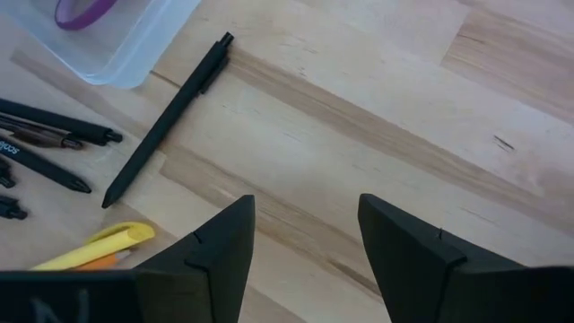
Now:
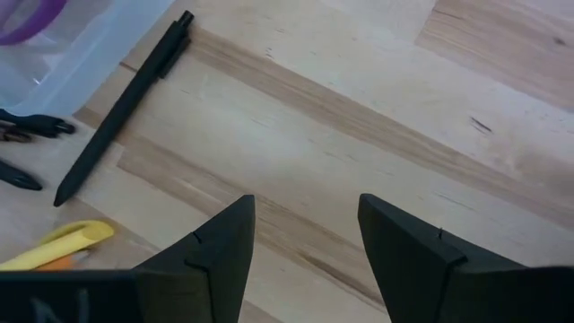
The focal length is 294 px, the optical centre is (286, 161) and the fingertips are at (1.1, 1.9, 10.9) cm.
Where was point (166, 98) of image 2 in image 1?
[206, 111]
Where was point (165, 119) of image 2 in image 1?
[204, 131]
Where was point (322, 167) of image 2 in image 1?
[350, 179]
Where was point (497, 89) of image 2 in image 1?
[520, 109]
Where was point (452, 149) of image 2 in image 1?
[476, 166]
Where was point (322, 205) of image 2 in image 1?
[350, 214]
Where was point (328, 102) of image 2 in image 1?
[358, 119]
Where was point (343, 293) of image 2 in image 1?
[367, 298]
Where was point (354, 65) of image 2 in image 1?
[383, 86]
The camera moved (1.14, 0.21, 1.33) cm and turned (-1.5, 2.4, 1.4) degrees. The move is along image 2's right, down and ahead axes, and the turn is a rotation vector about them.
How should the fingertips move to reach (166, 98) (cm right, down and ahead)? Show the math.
In image 1: (206, 111)
Lens distortion: small
With the camera's turn undone = (206, 111) rotated by (1.5, -2.4, -1.4) degrees = (191, 105)
Parallax in x = 191 - 166 = 25 px
Pixels from centre = 191 - 286 = -95 px
Depth = (focal length × move right - pixels from centre × move ahead) / parallax = (294 × 1.14 - (-95) × 1.33) / 25 = (335.16 - (-126.35)) / 25 = 461.51 / 25 = 18.5 cm
Right of the camera = (x - centre x) × depth / focal length = (166 - 286) × 18.5 / 294 = -7.6 cm
Down from the camera = (y - centre y) × depth / focal length = (98 - 161) × 18.5 / 294 = -4.0 cm
Offset = (right, down, depth) - fingertips = (-7.6, -4.0, 18.5) - (1.1, 1.9, 10.9) = (-8.7, -5.9, 7.6) cm
If I closed now, would that point be between the fingertips? no
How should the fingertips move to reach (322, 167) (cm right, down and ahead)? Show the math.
In image 1: (350, 179)
Lens distortion: small
With the camera's turn undone = (350, 179) rotated by (1.5, -2.4, -1.4) degrees = (337, 170)
Parallax in x = 337 - 322 = 15 px
Pixels from centre = 337 - 286 = 51 px
Depth = (focal length × move right - pixels from centre × move ahead) / parallax = (294 × 1.14 - 51 × 1.33) / 15 = (335.16 - 67.83) / 15 = 267.33 / 15 = 17.8 cm
Right of the camera = (x - centre x) × depth / focal length = (322 - 286) × 17.8 / 294 = 2.2 cm
Down from the camera = (y - centre y) × depth / focal length = (167 - 161) × 17.8 / 294 = 0.4 cm
Offset = (right, down, depth) - fingertips = (2.2, 0.4, 17.8) - (1.1, 1.9, 10.9) = (1.1, -1.5, 6.9) cm
If I closed now, would that point be between the fingertips? no
